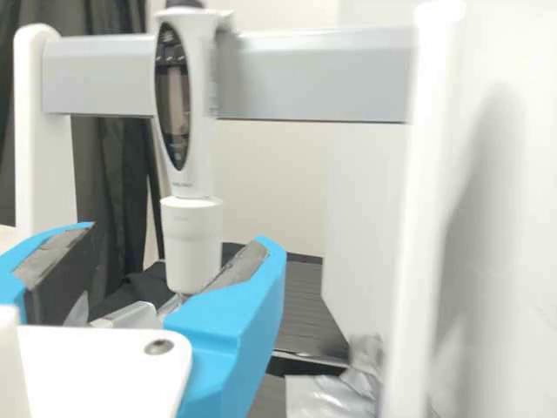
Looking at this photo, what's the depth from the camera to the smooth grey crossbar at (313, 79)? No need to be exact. Approximately 22 centimeters.
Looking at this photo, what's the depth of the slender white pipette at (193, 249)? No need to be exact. Approximately 22 centimeters.
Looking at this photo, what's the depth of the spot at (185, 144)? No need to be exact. Approximately 21 centimeters.
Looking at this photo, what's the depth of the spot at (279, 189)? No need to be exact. Approximately 109 centimeters.
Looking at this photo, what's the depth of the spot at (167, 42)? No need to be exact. Approximately 20 centimeters.
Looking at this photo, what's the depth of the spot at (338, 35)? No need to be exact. Approximately 21 centimeters.
